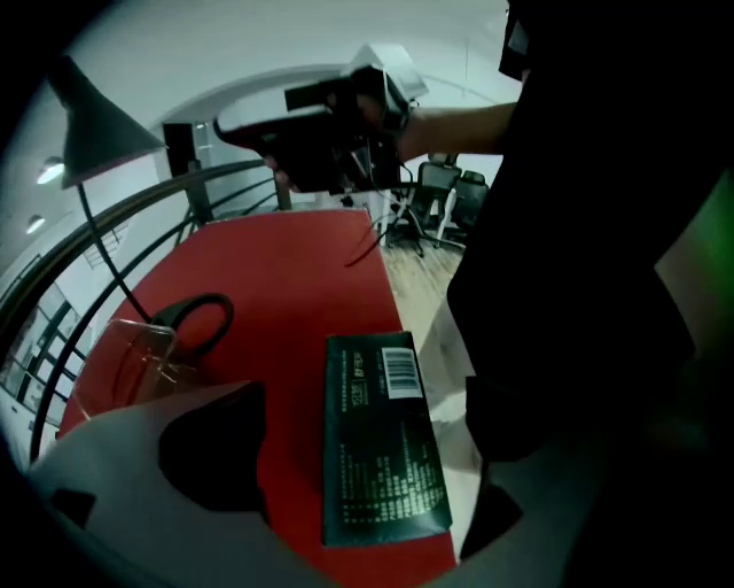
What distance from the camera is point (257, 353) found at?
8.77 inches

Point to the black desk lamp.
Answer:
(99,121)

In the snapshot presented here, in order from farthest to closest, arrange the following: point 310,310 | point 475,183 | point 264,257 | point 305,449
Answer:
1. point 475,183
2. point 264,257
3. point 310,310
4. point 305,449

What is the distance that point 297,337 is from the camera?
0.249 metres

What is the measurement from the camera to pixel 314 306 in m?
0.297

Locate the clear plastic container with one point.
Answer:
[142, 351]

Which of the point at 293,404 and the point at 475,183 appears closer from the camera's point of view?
the point at 293,404

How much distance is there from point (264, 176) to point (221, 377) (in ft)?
15.817

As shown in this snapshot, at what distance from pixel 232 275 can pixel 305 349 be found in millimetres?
301

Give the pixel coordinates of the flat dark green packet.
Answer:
(377, 442)

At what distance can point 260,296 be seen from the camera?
307 millimetres

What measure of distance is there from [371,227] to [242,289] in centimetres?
42.1

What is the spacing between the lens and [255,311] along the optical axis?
28.0 cm

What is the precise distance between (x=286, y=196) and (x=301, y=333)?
2583 millimetres

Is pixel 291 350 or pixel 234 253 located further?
pixel 234 253

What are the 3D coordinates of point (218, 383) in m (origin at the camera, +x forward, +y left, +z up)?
(0.181, 0.211, -0.122)

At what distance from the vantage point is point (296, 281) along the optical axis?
34.5 centimetres

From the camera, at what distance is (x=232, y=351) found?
0.715 ft

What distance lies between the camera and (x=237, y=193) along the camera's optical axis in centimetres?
106.1

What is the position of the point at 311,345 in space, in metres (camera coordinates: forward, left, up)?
(0.240, 0.085, -0.072)
